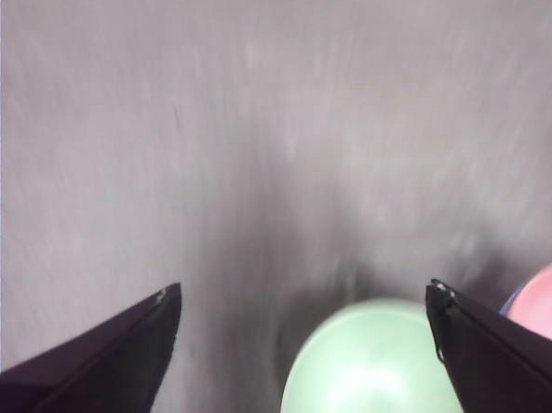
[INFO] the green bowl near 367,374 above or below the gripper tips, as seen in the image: below
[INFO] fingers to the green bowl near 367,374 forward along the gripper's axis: 0.159 m
